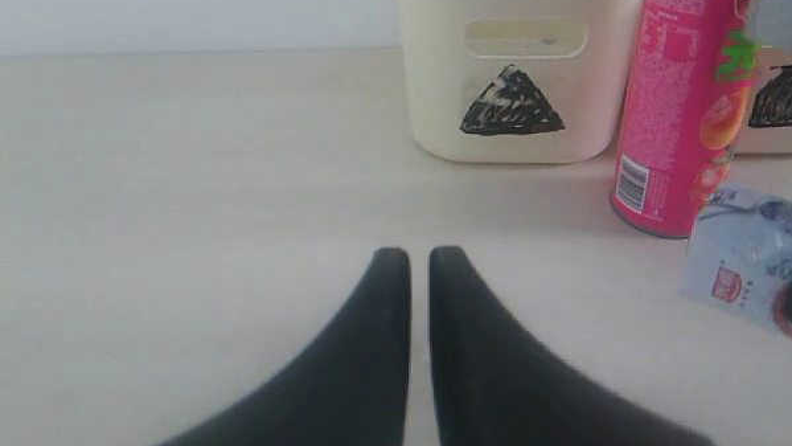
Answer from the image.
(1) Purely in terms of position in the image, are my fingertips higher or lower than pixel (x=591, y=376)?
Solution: higher
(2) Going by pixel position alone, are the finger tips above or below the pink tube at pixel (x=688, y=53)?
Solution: below
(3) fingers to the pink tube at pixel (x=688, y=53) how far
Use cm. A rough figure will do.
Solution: 29 centimetres
